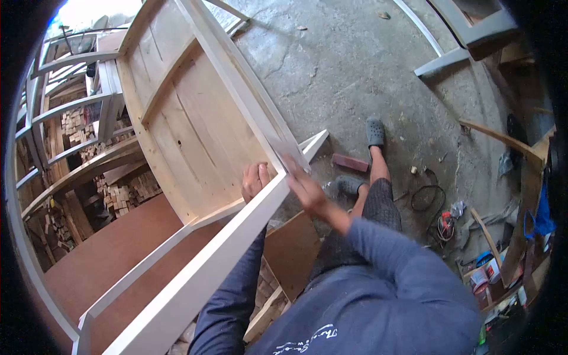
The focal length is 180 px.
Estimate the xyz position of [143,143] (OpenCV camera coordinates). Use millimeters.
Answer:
(-631, -157, 623)

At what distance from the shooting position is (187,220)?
69.9 centimetres

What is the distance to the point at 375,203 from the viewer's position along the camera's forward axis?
1.998ft

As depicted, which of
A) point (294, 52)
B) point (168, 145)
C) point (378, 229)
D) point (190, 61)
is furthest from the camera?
point (294, 52)

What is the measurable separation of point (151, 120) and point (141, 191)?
1535 millimetres

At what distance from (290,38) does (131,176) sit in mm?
2123

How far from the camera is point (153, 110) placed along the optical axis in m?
0.600

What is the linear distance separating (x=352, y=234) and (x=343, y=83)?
3.289 feet

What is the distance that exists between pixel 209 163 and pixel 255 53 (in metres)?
1.031

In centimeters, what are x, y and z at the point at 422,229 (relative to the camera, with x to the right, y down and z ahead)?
(117.1, 42.8, 116.7)

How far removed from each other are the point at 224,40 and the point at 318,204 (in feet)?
1.808

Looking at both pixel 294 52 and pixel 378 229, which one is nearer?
pixel 378 229

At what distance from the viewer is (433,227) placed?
1.123 m

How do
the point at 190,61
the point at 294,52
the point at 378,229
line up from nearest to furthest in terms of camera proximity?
1. the point at 378,229
2. the point at 190,61
3. the point at 294,52

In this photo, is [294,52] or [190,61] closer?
[190,61]

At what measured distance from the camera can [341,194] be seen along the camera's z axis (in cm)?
127.6

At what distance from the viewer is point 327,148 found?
1236mm

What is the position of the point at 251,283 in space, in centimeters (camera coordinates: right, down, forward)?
(-7.0, 22.7, 34.4)

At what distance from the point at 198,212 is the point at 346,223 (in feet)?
1.954

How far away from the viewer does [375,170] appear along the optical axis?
847 mm

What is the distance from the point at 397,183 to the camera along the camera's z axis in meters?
1.134

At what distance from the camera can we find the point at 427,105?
2.851 ft
